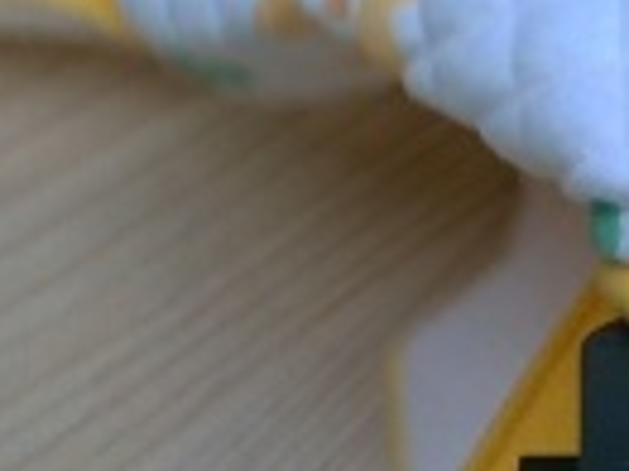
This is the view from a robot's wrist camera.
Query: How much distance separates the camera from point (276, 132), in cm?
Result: 21.0 cm
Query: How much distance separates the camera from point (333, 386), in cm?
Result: 17.8 cm
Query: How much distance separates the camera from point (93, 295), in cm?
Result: 19.2 cm
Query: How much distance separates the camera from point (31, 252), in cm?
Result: 19.8 cm
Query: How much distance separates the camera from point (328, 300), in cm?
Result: 18.7 cm
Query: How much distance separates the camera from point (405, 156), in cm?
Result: 20.4 cm
